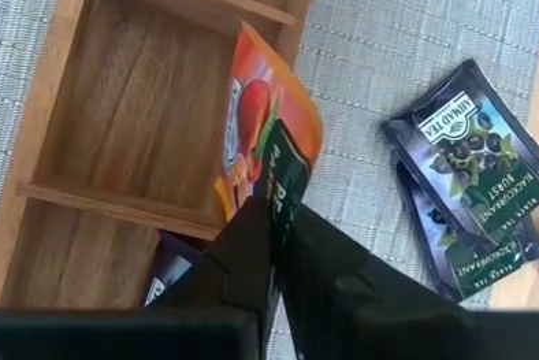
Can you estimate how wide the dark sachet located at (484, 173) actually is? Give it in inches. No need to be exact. 3 inches or so.
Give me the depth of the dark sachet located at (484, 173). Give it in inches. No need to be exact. Depth: 9 inches.
